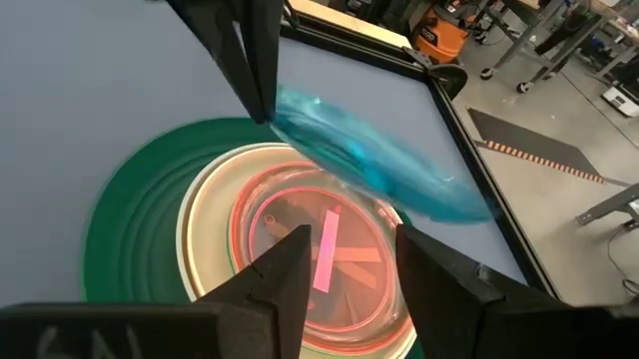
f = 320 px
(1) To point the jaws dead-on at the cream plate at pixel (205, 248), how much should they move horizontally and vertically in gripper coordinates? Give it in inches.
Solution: 3.2 in left, 2.0 in down.
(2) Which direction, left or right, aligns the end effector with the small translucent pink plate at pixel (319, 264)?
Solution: Left.
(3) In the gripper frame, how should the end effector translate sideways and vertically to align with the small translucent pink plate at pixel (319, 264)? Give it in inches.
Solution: 0.4 in left, 3.4 in down.
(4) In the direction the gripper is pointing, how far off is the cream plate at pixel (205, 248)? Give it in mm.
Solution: 74 mm.
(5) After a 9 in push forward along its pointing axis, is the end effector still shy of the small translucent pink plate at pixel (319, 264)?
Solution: No.
